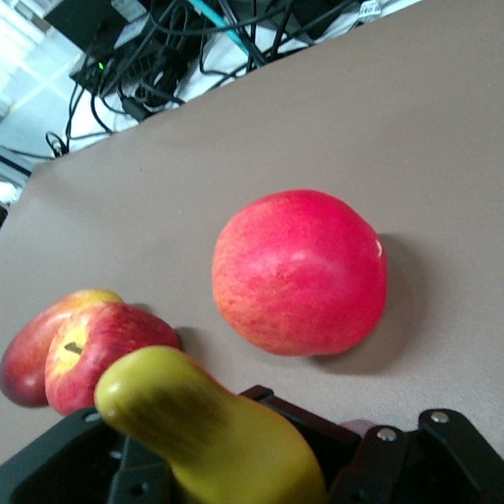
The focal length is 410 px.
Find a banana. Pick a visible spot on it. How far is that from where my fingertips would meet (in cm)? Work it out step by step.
Where the fingertips would meet: at (265, 415), depth: about 16.4 cm
Banana: at (183, 408), depth: about 8.2 cm
Forward = object depth - fingertip depth = 8.2 - 16.4 = -8.2 cm
Right of the fingertips: about -1.1 cm
Down from the fingertips: about -3.2 cm
Distance = sqrt(forward^2 + right^2 + down^2) = sqrt((-8.2)^2 + (-1.1)^2 + (-3.2)^2) = 8.9 cm
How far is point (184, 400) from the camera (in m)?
0.082
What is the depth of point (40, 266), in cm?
48.2
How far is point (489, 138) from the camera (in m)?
0.201
